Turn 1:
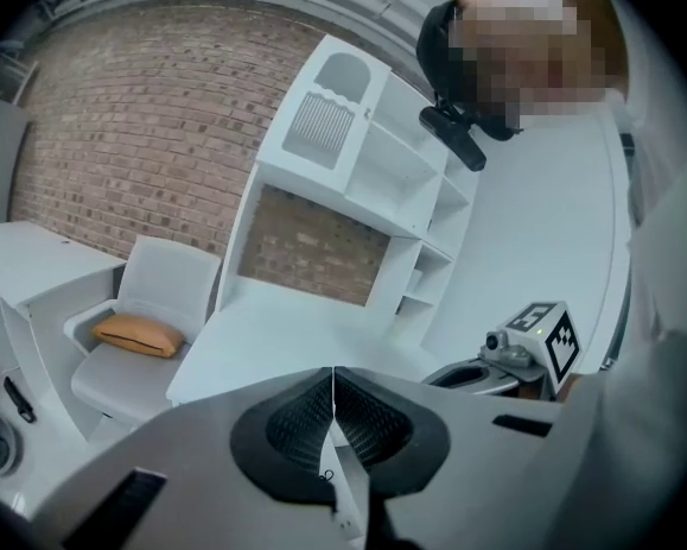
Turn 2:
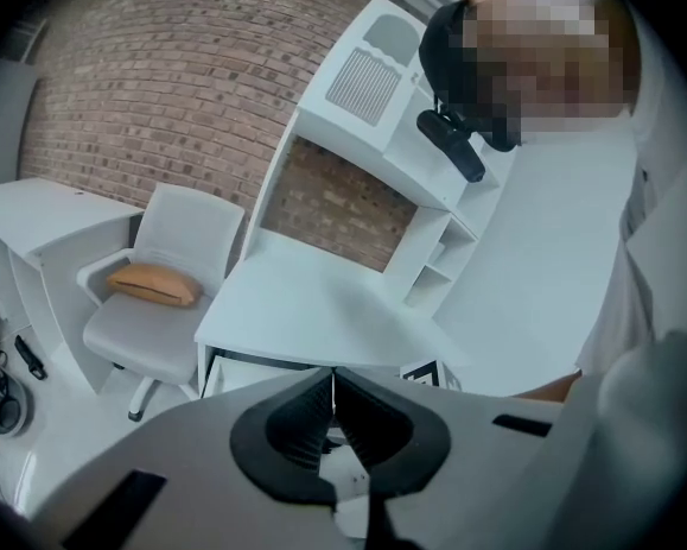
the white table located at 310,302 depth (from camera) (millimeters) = 522
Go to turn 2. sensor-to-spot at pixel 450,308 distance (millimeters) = 993
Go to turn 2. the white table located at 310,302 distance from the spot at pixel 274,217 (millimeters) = 492
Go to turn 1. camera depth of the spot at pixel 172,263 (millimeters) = 602
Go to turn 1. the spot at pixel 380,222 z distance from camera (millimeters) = 764
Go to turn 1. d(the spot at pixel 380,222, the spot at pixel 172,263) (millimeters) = 937
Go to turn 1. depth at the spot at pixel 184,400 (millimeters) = 205
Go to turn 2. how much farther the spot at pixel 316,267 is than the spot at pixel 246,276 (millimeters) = 336
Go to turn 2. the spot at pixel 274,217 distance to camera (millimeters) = 789
